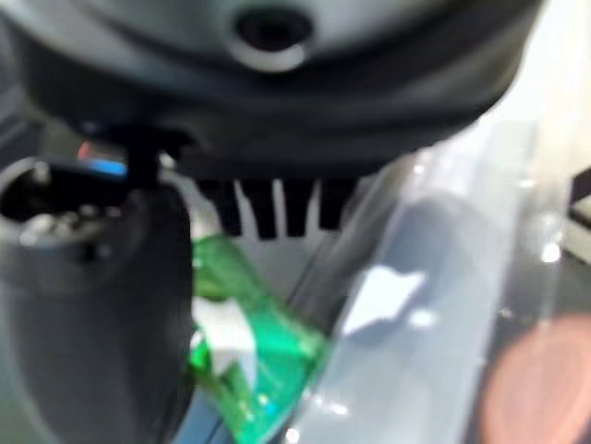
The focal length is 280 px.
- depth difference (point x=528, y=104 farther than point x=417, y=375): 2.4cm
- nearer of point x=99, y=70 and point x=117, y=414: Point x=99, y=70
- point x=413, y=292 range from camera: 7.3cm
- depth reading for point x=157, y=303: 6.6cm
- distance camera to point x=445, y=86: 5.1cm
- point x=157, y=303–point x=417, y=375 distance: 6.3cm
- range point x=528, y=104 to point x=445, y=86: 6.2cm
